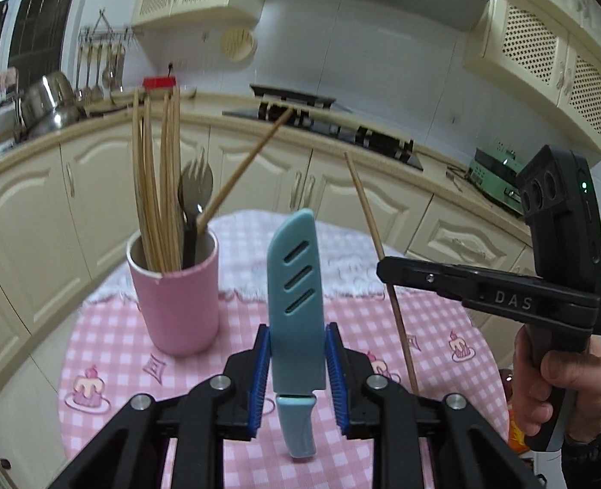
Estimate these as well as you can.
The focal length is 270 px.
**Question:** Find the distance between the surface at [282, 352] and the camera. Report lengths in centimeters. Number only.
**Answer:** 11.4

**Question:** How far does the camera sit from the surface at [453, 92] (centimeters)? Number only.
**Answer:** 96.6

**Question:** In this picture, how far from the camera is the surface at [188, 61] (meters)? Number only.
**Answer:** 1.294

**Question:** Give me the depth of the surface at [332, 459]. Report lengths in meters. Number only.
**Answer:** 0.174

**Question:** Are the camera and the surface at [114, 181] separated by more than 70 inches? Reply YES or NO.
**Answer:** NO

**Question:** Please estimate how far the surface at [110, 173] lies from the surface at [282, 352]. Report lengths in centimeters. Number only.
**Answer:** 119.3

